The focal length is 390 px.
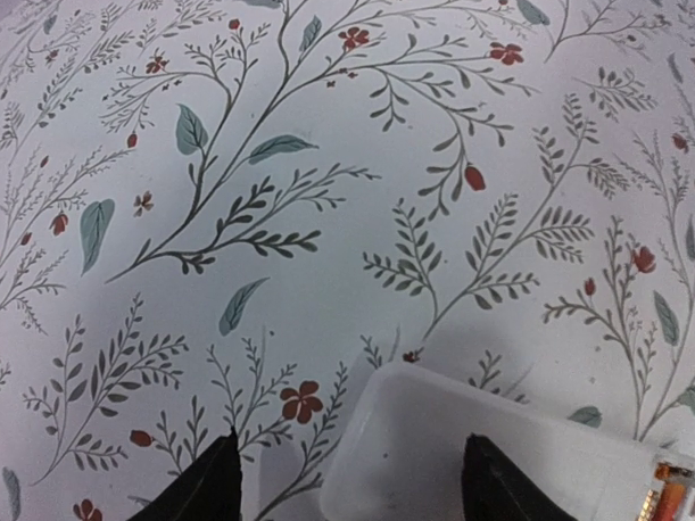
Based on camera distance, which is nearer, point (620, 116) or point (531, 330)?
point (531, 330)

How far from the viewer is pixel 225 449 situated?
8.4 centimetres

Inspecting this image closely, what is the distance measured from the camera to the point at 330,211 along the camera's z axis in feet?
0.458

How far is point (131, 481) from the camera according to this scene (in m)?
0.112

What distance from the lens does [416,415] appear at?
0.112 m

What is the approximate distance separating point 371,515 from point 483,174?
12.7 centimetres

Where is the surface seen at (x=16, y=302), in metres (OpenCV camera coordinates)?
(-0.156, 0.019, 0.136)

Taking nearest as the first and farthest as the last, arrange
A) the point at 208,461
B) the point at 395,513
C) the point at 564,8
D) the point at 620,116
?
the point at 208,461 < the point at 395,513 < the point at 620,116 < the point at 564,8

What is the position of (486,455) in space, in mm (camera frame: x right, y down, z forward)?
(32, 46, 79)

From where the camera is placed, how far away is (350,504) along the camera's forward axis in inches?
4.20

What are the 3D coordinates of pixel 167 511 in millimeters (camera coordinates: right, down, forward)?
(-34, 48, 58)

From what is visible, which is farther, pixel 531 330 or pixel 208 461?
pixel 531 330

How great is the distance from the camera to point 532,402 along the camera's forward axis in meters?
0.114

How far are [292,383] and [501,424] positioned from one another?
69 millimetres

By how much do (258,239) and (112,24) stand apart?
204 mm

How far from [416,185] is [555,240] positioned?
0.186ft

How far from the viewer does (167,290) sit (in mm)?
134

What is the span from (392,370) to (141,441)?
9.4 cm

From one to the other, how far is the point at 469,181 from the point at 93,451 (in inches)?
7.04

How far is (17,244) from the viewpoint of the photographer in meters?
0.146

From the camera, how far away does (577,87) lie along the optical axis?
15.4cm

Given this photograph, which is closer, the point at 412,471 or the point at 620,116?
the point at 412,471

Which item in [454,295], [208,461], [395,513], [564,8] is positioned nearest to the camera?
[208,461]
